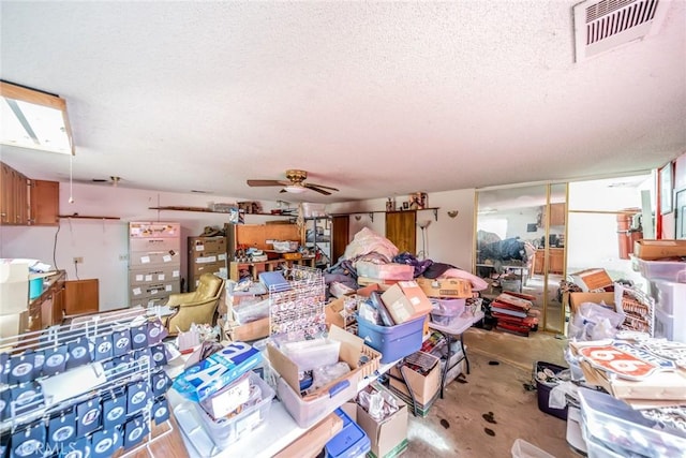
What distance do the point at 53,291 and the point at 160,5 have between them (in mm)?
4113

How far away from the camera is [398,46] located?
928 millimetres

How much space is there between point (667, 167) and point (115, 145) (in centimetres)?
536

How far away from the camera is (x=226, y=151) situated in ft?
7.22

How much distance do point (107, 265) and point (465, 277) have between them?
567cm

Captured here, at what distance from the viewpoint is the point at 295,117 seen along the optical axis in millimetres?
1512

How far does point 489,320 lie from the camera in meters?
3.71

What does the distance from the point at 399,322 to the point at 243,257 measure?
3017 mm

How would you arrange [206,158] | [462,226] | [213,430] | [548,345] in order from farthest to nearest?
[462,226]
[548,345]
[206,158]
[213,430]

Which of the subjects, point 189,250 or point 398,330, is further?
point 189,250

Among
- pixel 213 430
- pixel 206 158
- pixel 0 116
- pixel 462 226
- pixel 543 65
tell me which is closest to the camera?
pixel 213 430

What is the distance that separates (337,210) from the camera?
20.9 ft

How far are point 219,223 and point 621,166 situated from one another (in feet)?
21.3

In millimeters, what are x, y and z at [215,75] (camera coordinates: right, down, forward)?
(-602, -726, 1116)

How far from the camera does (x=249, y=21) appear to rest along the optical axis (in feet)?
2.70

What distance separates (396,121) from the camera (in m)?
1.56

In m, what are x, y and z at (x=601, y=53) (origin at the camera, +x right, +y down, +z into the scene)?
(1.04, -0.71, 0.95)

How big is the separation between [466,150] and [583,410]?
1.87 metres

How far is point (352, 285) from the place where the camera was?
2.84 meters

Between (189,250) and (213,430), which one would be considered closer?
(213,430)

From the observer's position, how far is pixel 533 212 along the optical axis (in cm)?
361

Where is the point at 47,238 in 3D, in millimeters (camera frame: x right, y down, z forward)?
(-4623, 151, 3689)

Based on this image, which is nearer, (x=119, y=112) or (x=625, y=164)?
(x=119, y=112)
